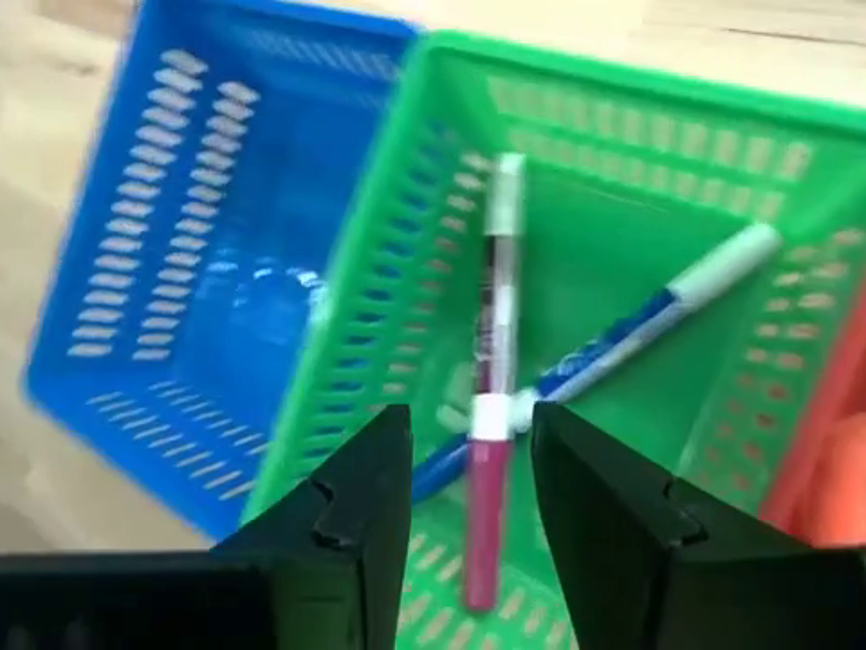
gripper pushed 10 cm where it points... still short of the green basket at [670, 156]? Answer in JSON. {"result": false}
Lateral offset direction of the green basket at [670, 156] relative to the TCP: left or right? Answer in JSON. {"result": "right"}
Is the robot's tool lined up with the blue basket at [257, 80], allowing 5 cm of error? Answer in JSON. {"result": false}
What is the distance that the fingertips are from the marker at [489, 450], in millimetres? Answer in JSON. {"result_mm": 62}
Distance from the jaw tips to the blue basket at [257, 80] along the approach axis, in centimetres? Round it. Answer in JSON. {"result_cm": 15}
